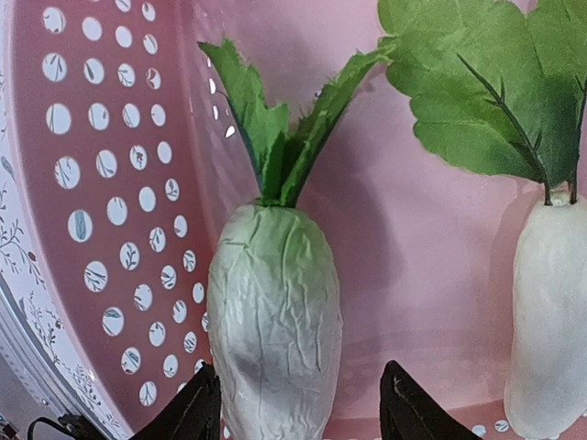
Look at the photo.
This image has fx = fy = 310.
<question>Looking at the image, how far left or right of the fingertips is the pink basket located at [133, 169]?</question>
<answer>Left: 2 inches</answer>
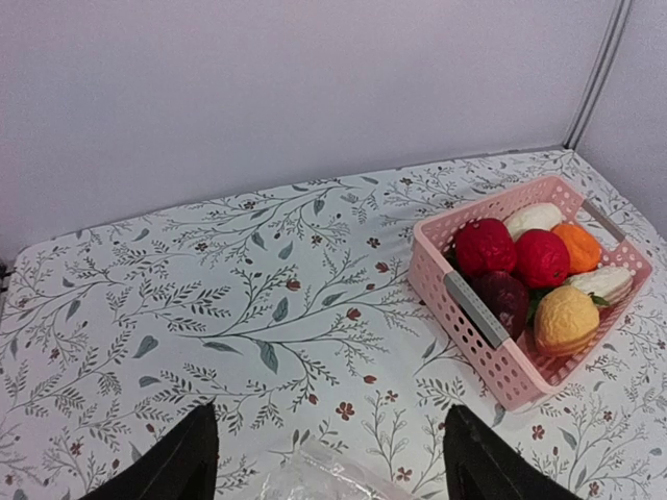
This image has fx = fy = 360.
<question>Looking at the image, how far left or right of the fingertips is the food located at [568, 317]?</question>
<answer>Right: 9 inches</answer>
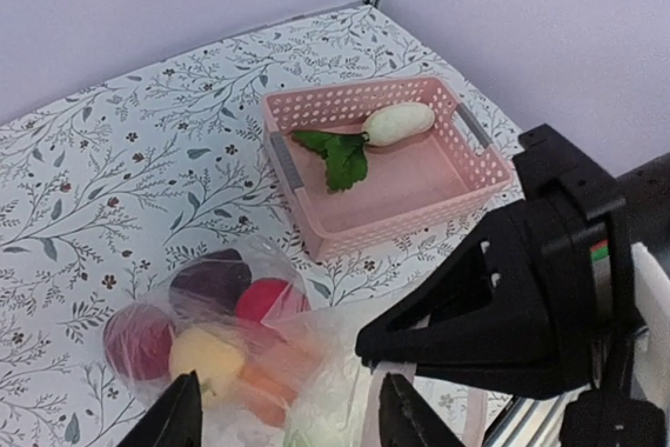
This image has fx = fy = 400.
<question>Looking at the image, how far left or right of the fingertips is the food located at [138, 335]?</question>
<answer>Left: 6 inches</answer>
